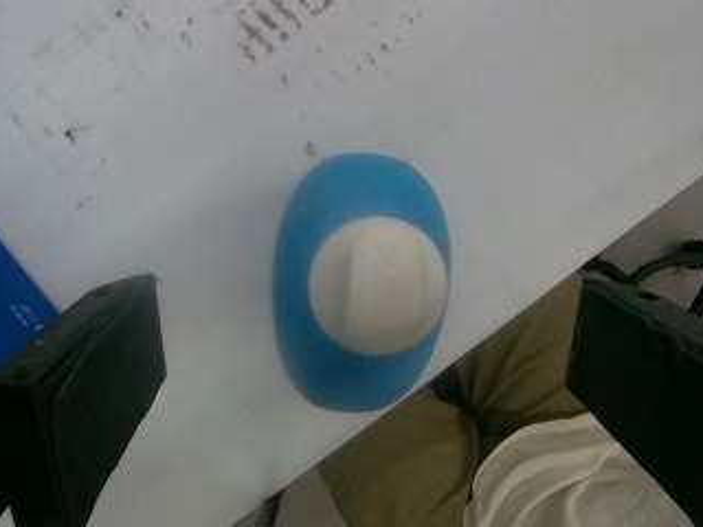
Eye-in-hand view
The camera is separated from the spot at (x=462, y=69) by thirty centimetres.
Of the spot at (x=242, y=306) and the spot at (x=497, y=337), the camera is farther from the spot at (x=497, y=337).
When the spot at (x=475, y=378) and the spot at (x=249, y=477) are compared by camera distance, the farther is the spot at (x=475, y=378).
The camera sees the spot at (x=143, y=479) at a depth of thirty centimetres.
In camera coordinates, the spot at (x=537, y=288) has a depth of thirty-two centimetres.
